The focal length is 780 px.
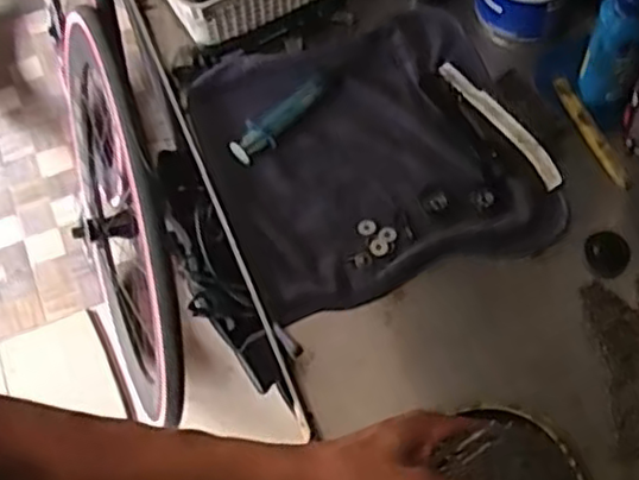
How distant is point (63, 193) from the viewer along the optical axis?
1736mm

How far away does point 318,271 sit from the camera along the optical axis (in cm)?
65.3

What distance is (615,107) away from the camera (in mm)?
671

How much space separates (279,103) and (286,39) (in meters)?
0.09

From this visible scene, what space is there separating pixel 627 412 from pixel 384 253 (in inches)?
9.23

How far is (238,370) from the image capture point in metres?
1.44

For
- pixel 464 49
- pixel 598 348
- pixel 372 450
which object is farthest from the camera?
pixel 464 49

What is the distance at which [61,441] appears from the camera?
43.0cm

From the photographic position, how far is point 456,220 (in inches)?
26.19

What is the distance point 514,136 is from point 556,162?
0.05m

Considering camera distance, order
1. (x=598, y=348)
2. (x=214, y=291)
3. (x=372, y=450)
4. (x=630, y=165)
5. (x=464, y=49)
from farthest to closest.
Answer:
1. (x=214, y=291)
2. (x=464, y=49)
3. (x=630, y=165)
4. (x=598, y=348)
5. (x=372, y=450)

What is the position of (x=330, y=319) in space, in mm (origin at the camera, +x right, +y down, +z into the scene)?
(11, 64, 638)

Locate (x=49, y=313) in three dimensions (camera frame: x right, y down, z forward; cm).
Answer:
(-52.8, 14.5, 163.1)

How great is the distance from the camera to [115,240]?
1.31 meters

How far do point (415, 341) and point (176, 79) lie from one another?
34.0 centimetres

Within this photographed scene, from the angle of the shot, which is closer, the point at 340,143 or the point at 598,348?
the point at 598,348

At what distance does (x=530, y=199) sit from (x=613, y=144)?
0.10m

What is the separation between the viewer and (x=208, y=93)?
743 mm

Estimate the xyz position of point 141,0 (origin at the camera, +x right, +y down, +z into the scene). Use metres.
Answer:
(-0.176, -0.241, 0.817)

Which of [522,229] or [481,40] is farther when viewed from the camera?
[481,40]

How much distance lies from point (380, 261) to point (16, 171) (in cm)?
131.0

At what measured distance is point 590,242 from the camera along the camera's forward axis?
2.121ft

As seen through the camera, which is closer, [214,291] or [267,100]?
[267,100]
